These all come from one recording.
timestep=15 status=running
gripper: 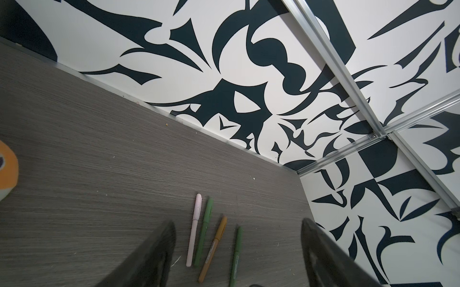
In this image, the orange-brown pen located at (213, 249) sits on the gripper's left.
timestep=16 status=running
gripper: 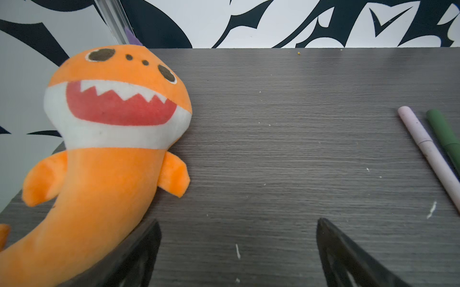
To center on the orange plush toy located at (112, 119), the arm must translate left.
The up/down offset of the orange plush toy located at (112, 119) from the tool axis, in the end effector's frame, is 41 millimeters up.
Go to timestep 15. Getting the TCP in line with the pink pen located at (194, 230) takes 89 millimeters to the left and 245 millimeters down.
